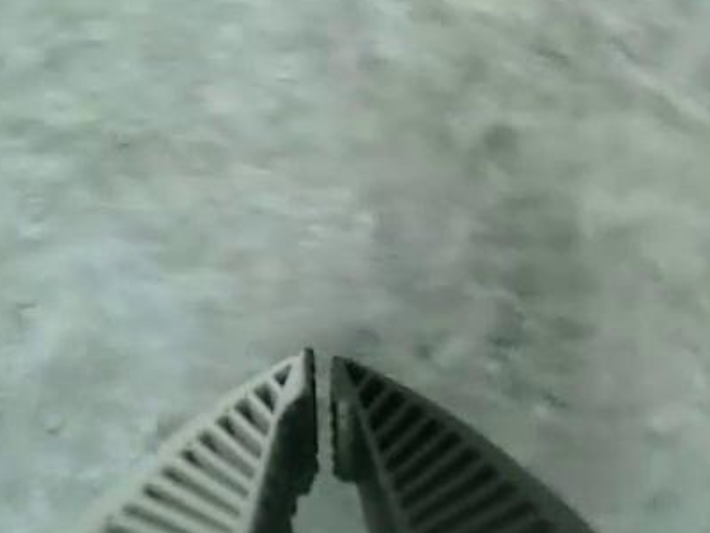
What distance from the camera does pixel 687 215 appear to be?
173mm

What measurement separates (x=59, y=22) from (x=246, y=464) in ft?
0.329

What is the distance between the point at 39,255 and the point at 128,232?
0.051 feet

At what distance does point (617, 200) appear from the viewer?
6.72 inches

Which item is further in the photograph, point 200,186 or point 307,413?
point 200,186

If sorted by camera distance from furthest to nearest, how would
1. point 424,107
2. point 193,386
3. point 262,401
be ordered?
point 424,107, point 193,386, point 262,401

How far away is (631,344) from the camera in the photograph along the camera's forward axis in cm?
16.3

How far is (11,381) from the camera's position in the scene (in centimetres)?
14.0

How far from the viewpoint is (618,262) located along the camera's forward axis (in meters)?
0.167

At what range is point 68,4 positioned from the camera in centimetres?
15.9

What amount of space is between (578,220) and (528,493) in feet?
0.274

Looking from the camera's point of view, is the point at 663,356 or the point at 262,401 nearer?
the point at 262,401

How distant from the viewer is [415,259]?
159 mm

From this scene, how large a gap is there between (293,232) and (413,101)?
39mm

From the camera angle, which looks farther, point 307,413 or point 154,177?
point 154,177

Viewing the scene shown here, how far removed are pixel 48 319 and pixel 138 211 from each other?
0.082 ft

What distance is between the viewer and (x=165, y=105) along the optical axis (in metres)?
0.158

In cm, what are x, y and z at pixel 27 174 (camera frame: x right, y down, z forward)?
(-6.0, -1.7, 15.0)

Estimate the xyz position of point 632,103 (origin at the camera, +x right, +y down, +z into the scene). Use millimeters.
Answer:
(62, -37, 177)

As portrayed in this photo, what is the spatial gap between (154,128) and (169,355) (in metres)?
0.044

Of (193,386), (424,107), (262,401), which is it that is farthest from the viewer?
(424,107)

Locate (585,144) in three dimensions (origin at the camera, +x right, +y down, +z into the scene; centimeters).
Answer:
(5.0, -2.7, 17.3)

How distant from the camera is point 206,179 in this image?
0.510ft
